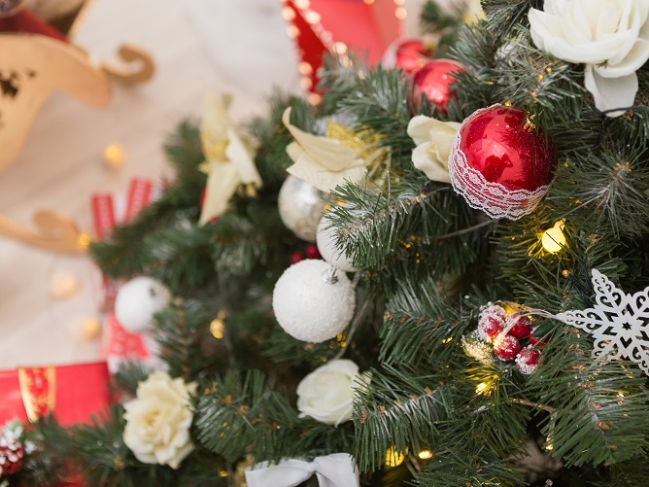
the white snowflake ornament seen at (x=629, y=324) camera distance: 69.8 centimetres
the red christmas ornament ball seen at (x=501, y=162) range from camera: 67.8 centimetres
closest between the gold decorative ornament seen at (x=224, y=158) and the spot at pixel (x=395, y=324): The spot at pixel (x=395, y=324)
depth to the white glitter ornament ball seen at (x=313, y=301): 77.0 centimetres
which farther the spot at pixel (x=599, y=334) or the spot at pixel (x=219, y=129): The spot at pixel (x=219, y=129)
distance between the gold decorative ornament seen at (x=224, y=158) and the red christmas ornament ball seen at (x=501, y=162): 38.4 centimetres
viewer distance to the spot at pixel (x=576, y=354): 68.3 centimetres
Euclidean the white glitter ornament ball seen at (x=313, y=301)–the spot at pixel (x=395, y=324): 6.9 centimetres
